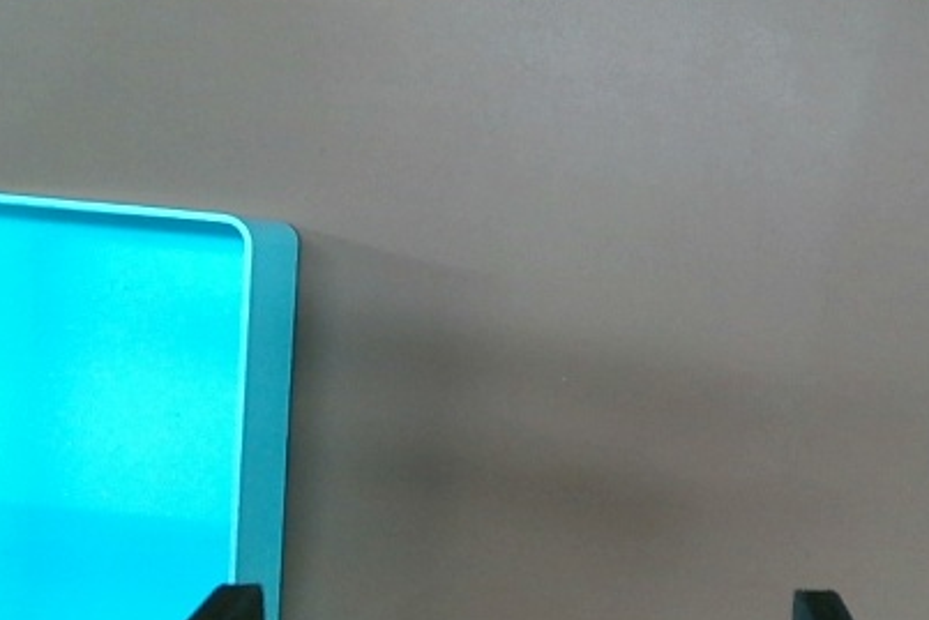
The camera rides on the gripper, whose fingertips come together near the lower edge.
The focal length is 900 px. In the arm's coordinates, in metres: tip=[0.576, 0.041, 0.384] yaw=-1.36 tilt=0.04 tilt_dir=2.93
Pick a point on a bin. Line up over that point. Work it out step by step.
Bin: at (263, 402)
Going straight down, the gripper lands at: (583, 289)
Offset right in the picture ~ -0.181 m
Offset up in the picture ~ -0.051 m
Picture right, in the arm's axes = (cos(yaw), sin(yaw)) = (cos(-1.36), sin(-1.36)) = (0.209, -0.978)
Picture up, in the arm's axes = (-sin(yaw), cos(yaw)) = (0.978, 0.209)
Move = offset right * picture right + offset up * picture up = -0.181 * (0.209, -0.978) + (-0.051) * (0.978, 0.209) = (-0.088, 0.166) m
Goal = tip + move = (0.576, 0.041) + (-0.088, 0.166) = (0.488, 0.207) m
Distance to move = sqrt((-0.088)**2 + 0.166**2) = 0.188 m
Lined up to begin with (within 0.02 m)? 0.188 >= 0.02, so no
